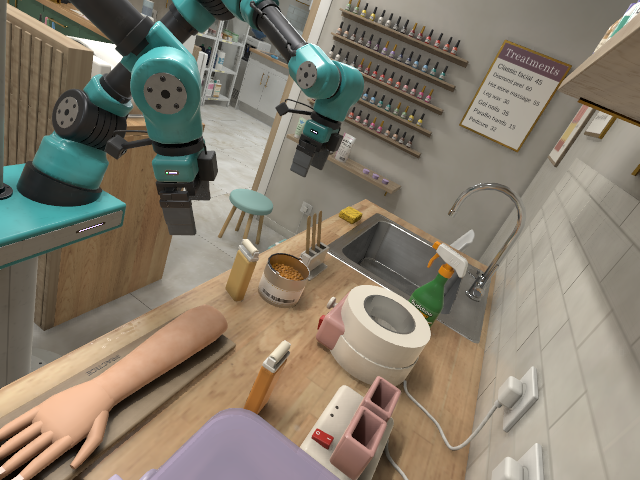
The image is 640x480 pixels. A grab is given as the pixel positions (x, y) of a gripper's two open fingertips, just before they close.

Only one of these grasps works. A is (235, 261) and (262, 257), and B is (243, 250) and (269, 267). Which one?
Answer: A

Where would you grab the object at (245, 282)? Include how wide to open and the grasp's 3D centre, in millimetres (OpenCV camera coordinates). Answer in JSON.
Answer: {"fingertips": [[231, 248], [261, 267]], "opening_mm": 77, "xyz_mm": [-151, 36, 810]}

